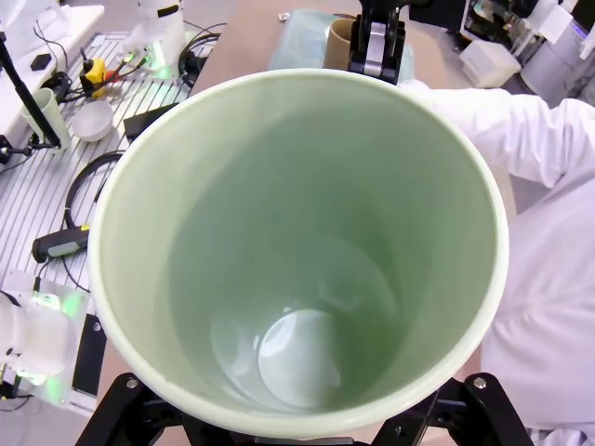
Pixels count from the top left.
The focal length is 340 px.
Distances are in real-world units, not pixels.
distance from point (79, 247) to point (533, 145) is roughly 0.824 metres
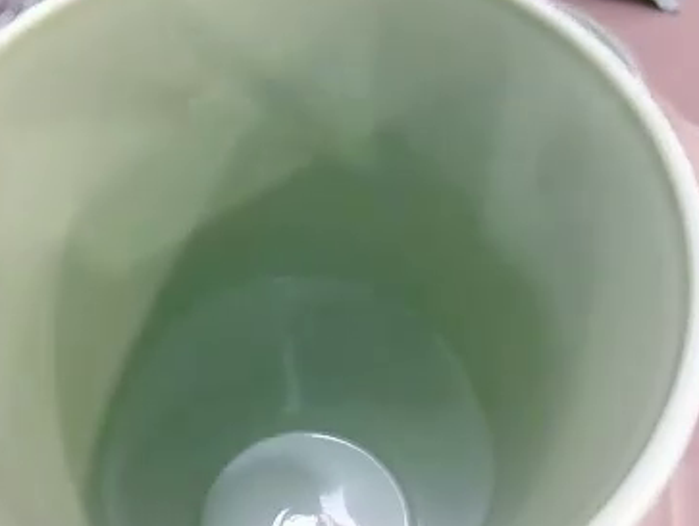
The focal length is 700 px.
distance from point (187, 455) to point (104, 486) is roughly 0.033 metres
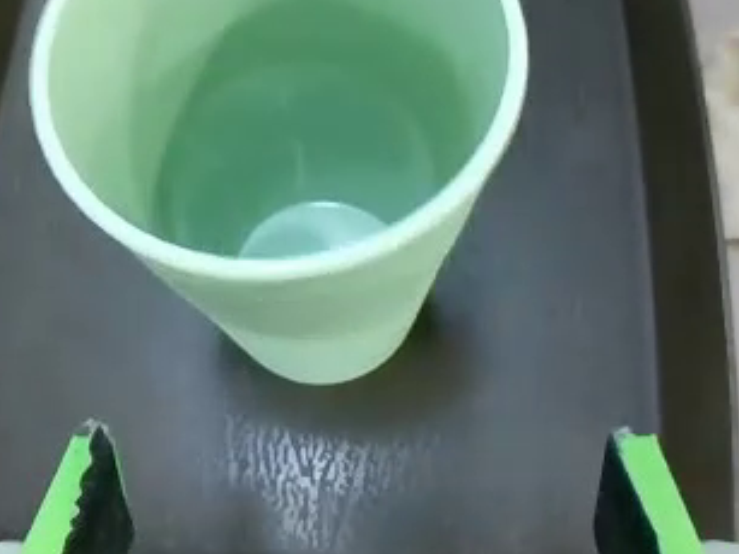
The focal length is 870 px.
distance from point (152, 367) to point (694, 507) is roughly 0.185 metres
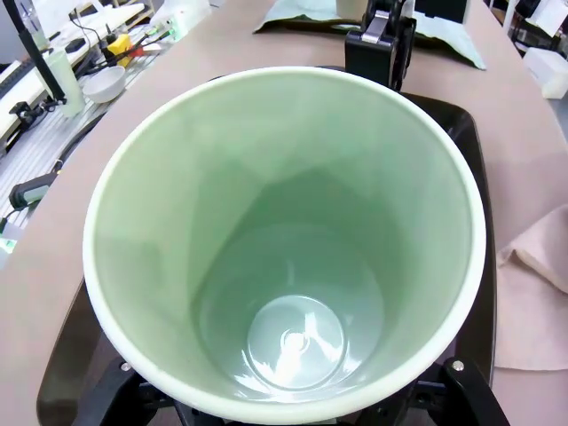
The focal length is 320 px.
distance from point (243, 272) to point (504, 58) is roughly 0.530 metres
